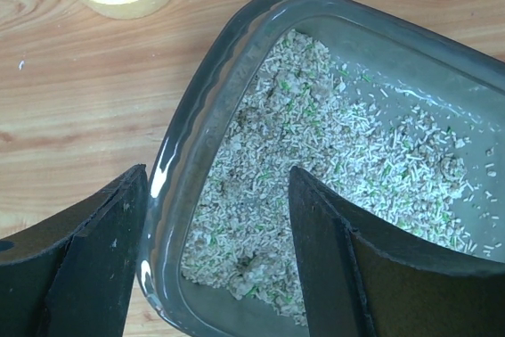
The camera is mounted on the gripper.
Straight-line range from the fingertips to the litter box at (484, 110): 27 cm.
